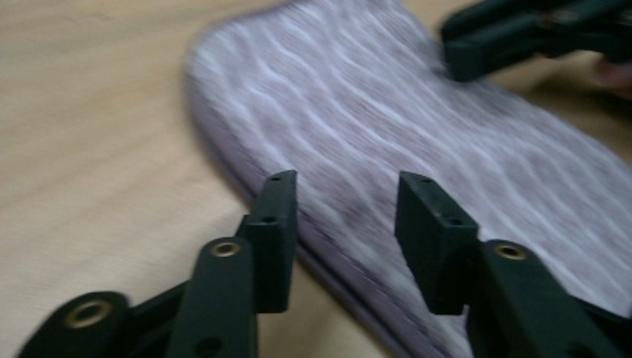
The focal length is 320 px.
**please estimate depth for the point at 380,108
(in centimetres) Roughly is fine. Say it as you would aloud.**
Sixteen centimetres.

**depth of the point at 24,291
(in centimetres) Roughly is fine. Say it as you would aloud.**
Ten centimetres.

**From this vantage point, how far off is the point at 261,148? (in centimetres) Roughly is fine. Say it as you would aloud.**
Thirteen centimetres.

